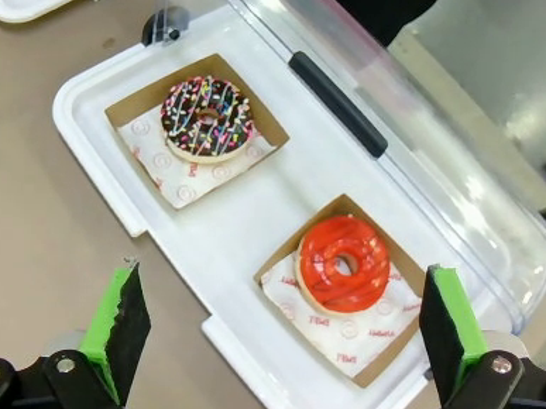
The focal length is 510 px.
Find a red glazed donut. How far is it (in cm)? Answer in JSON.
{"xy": [346, 239], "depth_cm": 47.1}
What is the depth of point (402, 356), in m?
0.441
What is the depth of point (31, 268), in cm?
43.0
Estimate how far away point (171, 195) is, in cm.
48.8
